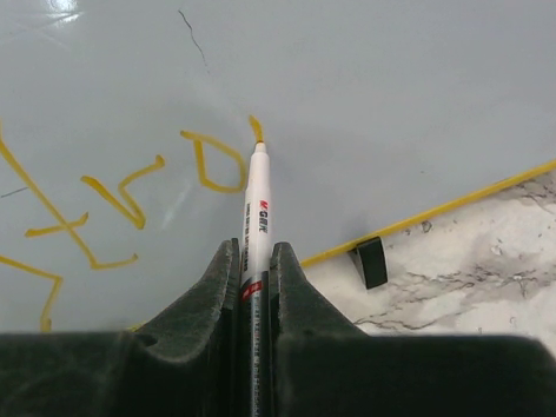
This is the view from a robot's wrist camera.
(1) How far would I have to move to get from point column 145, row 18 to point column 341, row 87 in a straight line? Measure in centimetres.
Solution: 8.0
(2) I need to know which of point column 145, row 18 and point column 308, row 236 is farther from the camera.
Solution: point column 308, row 236
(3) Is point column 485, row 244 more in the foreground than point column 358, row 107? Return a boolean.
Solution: false
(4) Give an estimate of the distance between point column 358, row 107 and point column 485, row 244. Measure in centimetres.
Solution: 12.8
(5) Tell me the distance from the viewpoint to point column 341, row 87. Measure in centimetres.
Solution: 18.7
